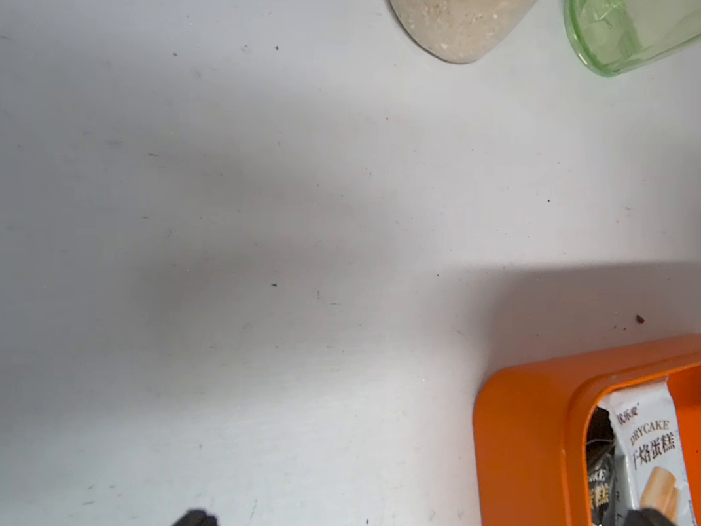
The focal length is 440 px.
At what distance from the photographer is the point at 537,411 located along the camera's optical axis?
0.495 feet

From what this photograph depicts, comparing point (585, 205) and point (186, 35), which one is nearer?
point (186, 35)

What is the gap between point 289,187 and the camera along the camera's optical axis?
0.176m

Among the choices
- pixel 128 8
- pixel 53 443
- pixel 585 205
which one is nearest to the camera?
pixel 53 443

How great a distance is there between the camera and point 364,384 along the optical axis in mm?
173

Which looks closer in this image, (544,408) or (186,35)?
(544,408)

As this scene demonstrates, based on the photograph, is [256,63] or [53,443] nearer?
[53,443]

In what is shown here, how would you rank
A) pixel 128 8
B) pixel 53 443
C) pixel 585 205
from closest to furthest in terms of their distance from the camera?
pixel 53 443
pixel 128 8
pixel 585 205

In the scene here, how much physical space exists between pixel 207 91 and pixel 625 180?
0.729ft

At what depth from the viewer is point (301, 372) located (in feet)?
0.547

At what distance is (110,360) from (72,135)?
0.067m

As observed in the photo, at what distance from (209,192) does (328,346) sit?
67 mm

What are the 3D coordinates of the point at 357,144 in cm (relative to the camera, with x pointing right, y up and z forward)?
(0.5, 4.6, 18.7)

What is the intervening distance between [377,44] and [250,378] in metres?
0.140

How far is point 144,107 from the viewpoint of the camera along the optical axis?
0.164 metres

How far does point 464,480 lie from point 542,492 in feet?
0.141

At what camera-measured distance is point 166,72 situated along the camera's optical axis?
0.168 meters

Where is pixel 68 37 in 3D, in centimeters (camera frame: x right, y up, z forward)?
(-8.8, 6.7, 16.1)

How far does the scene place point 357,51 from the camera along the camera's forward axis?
0.193 m

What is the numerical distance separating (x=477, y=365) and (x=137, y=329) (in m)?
0.131

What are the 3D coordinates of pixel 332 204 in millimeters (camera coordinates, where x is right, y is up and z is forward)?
(-5, 21, 180)

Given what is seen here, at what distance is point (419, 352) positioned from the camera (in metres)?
0.183

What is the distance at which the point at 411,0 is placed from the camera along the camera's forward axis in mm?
185
